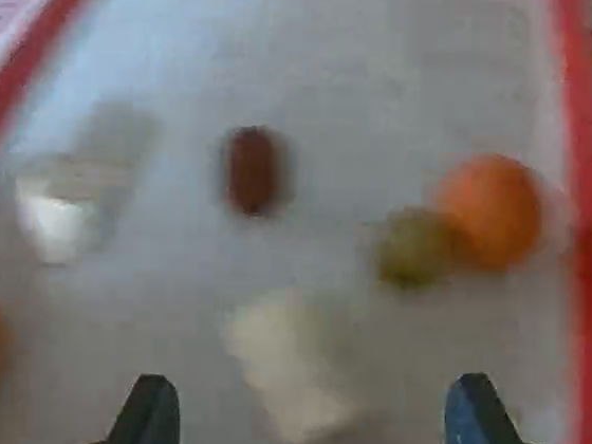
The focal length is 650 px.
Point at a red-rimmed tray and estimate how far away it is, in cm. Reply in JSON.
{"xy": [585, 86], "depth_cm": 23.0}
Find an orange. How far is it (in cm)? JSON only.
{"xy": [489, 197], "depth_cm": 19.2}
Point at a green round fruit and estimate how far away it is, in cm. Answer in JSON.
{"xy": [415, 244], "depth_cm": 19.0}
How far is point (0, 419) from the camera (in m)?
0.159
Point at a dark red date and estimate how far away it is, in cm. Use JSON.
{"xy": [254, 170], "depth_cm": 20.0}
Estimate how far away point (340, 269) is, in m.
0.203
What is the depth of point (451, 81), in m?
0.259
